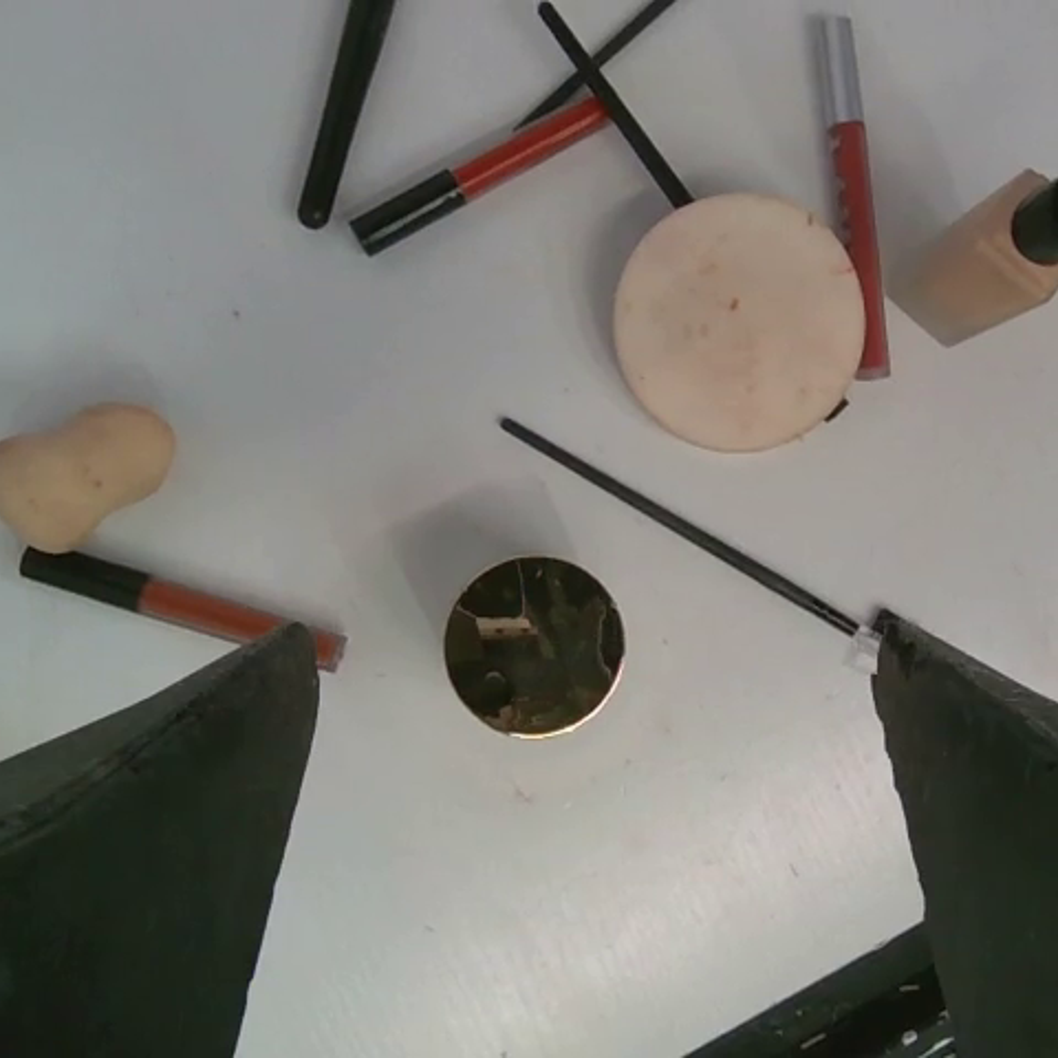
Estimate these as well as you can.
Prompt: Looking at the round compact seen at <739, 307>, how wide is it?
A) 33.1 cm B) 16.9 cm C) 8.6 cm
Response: C

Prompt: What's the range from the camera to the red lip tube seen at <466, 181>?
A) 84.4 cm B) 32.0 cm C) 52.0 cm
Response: B

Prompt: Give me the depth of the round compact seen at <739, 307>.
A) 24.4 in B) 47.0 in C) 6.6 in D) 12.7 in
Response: D

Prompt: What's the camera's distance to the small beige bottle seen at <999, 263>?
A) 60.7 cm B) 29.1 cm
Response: B

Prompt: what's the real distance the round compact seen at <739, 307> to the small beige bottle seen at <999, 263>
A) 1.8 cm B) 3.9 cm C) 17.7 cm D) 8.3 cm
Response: D

